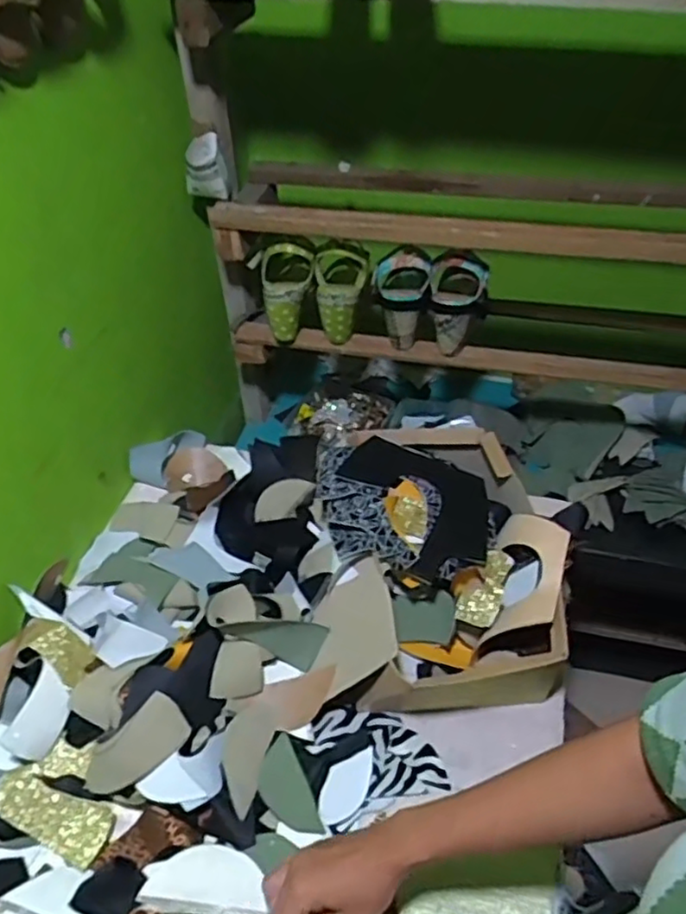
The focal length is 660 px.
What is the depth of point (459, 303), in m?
0.918
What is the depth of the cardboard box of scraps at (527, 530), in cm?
76.5
